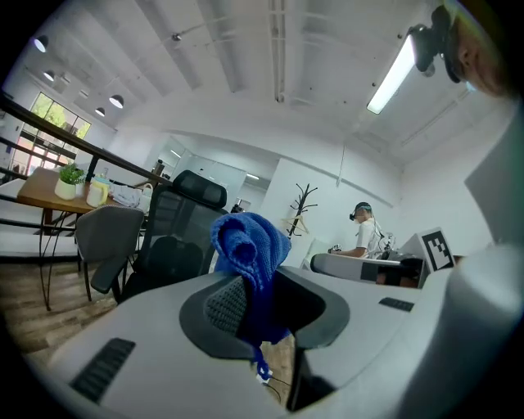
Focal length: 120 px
**Length of the headrest?
[a] 30.5 inches [b] 20.1 inches [c] 13.3 inches**
[c]

**The blue cloth and the coat rack: which of them is farther from the lens?
[a] the blue cloth [b] the coat rack**
[b]

